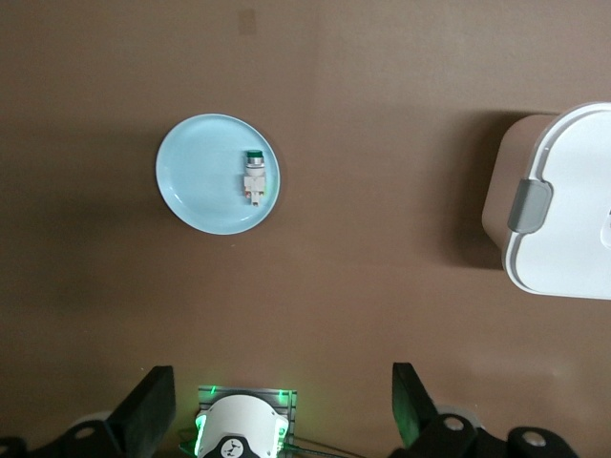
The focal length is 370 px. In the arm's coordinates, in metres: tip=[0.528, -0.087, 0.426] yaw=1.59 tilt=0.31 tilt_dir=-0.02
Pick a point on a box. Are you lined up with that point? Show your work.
Box: at (563, 200)
Where the gripper would land: (304, 163)
Offset right in the picture ≈ 0.306 m
Offset up in the picture ≈ -0.017 m
Picture right, in the arm's axes = (cos(yaw), sin(yaw)) = (cos(1.59), sin(1.59)) = (-0.019, 1.000)
Picture up, in the arm's axes = (-sin(yaw), cos(yaw)) = (-1.000, -0.019)
Move = offset right · picture right + offset up · picture up = 0.306 · (-0.019, 1.000) + (-0.017) · (-1.000, -0.019) = (0.011, 0.306) m
New position = tip + move = (0.528, -0.087) + (0.011, 0.306) = (0.539, 0.219) m
Length of the move = √(0.011² + 0.306²) = 0.306 m
Lined up (within 0.02 m)? 0.306 ≥ 0.02, so no
